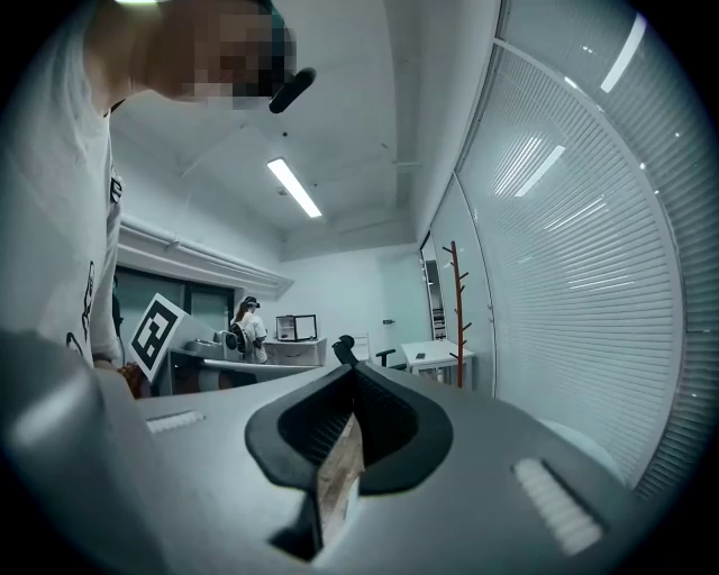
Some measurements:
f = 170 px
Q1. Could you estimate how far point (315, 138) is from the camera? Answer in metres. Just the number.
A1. 1.80

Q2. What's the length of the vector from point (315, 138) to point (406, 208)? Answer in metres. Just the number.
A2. 2.36

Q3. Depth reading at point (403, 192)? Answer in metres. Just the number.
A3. 3.08

